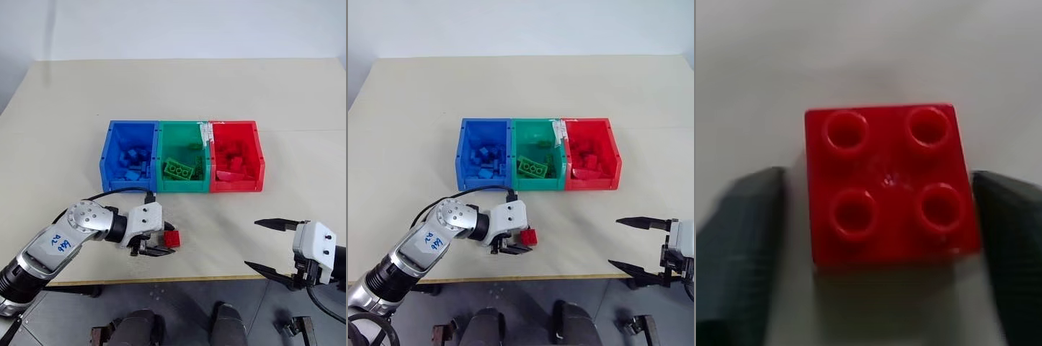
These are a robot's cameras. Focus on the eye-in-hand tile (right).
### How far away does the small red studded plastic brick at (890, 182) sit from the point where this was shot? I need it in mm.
92 millimeters

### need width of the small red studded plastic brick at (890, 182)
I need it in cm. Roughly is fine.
3 centimeters

